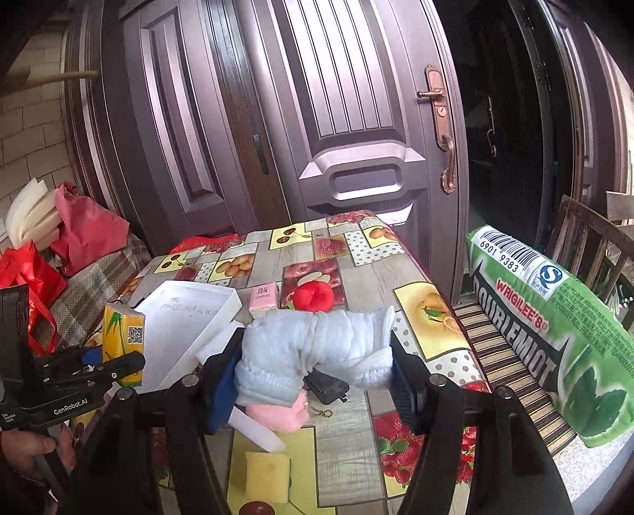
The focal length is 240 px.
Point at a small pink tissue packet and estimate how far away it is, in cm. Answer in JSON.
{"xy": [266, 300], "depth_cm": 42.9}
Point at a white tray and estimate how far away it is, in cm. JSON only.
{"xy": [186, 325], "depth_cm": 44.2}
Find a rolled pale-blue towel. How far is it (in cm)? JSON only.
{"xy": [317, 349], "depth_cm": 9.9}
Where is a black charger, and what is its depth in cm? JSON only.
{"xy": [327, 386], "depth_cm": 25.4}
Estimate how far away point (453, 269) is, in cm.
110.8
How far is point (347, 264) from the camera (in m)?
0.525
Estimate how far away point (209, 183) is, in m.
0.922
